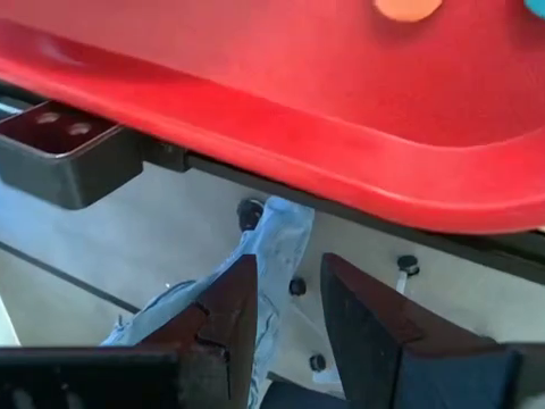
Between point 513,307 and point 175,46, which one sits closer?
point 175,46

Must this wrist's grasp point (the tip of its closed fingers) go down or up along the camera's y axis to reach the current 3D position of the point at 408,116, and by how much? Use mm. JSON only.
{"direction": "up", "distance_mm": 50}

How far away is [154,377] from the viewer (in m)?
0.034

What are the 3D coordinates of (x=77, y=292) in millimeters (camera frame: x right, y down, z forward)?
(-1167, 527, 2150)

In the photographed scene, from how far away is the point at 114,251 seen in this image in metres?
1.773

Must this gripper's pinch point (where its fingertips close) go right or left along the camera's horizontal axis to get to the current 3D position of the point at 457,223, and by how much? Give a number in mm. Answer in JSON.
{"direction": "right", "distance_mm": 58}

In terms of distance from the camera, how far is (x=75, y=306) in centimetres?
224.7

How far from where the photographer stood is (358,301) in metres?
0.077

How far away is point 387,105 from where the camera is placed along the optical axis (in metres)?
0.134

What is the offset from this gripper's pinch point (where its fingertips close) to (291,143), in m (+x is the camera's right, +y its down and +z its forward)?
(0.001, -0.043, 0.034)

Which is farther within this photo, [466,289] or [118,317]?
[118,317]

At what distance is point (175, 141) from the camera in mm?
158

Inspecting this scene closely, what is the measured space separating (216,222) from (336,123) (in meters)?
1.280

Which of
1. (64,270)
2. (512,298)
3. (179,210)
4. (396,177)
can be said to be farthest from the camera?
(64,270)

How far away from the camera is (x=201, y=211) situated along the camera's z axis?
140.4 cm

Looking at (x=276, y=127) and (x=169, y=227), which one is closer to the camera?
(x=276, y=127)

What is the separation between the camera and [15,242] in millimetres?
2160

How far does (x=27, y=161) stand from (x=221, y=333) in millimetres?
129

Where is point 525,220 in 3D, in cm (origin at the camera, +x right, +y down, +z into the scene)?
(8.1, 0.5, 12.1)

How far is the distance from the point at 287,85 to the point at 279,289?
3.047 feet

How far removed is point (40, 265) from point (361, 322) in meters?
2.556

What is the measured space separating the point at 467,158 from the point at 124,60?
0.148 meters

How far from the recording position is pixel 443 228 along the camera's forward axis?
0.443ft

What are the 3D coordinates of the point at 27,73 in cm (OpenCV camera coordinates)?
(-11.7, -6.3, 17.1)

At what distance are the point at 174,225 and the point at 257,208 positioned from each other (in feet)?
1.468

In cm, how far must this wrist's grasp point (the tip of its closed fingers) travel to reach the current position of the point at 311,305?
123.8

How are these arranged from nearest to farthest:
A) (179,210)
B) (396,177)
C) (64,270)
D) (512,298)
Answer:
(396,177)
(512,298)
(179,210)
(64,270)
